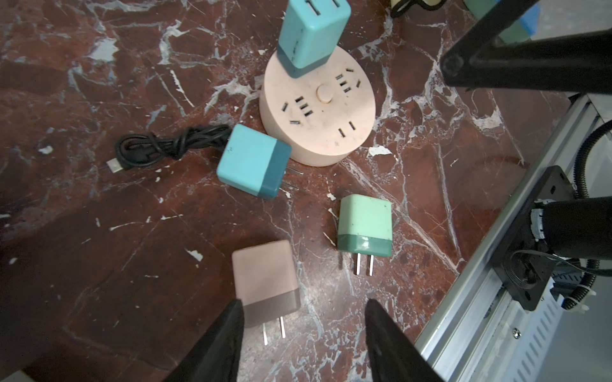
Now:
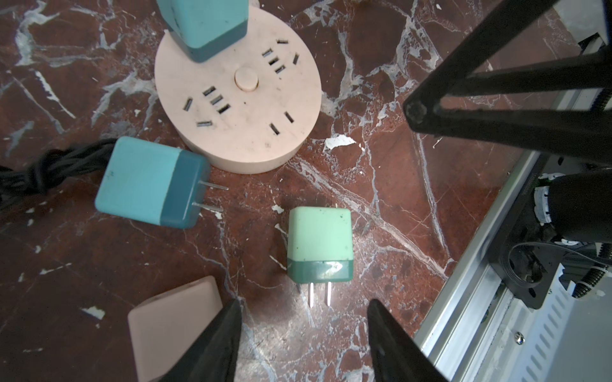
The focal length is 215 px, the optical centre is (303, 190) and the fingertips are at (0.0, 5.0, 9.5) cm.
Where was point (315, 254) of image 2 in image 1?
[365, 231]
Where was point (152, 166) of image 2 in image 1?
[258, 147]
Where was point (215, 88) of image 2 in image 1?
[303, 98]
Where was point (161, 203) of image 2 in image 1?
[263, 175]
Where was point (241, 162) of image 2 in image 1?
[318, 154]
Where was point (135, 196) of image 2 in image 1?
[245, 168]
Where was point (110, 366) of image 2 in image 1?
[203, 299]
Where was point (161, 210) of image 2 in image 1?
[262, 180]
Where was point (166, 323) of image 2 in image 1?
[260, 265]
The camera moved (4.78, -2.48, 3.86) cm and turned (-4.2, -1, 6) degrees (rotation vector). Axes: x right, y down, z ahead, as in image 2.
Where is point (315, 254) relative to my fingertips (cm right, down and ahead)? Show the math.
Match in image 1: (365, 231)
Lens distortion: small
Corrected for the turn = (365, 231) rotated by (4.2, 1, -6) degrees = (372, 208)
Shift in x = 372 − 315 = 57 px
Pixels from centre = 372 − 303 = 69 px
Depth = (focal length × move right − pixels from centre × move ahead) / shift = (215 × 4.78 − 69 × 3.86) / 57 = (1027.7 − 266.34) / 57 = 761.36 / 57 = 13.4 cm
Right of the camera ≈ 0.7 cm
Down from the camera ≈ 3.8 cm
From the fingertips = (right, down, depth) − fingertips = (0.7, 3.8, 13.4) − (0.0, 5.0, 9.5) = (0.7, -1.2, 3.9) cm
Between the fingers? no
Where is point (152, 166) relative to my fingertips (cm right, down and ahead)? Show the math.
Match in image 1: (258, 147)
Lens distortion: small
Corrected for the turn = (258, 147) rotated by (4.2, 1, -6) degrees = (256, 135)
Shift in x = 256 − 152 = 104 px
Pixels from centre = 256 − 303 = -47 px
Depth = (focal length × move right − pixels from centre × move ahead) / shift = (215 × 4.78 − (-47) × 3.86) / 104 = (1027.7 − (-181.42)) / 104 = 1209.12 / 104 = 11.6 cm
Right of the camera = (x − centre x) × depth / focal length = (152 − 303) × 11.6 / 215 = -8.1 cm
Down from the camera = (y − centre y) × depth / focal length = (166 − 190) × 11.6 / 215 = -1.3 cm
From the fingertips = (right, down, depth) − fingertips = (-8.1, -1.3, 11.6) − (0.0, 5.0, 9.5) = (-8.1, -6.3, 2.1) cm
Between the fingers? no
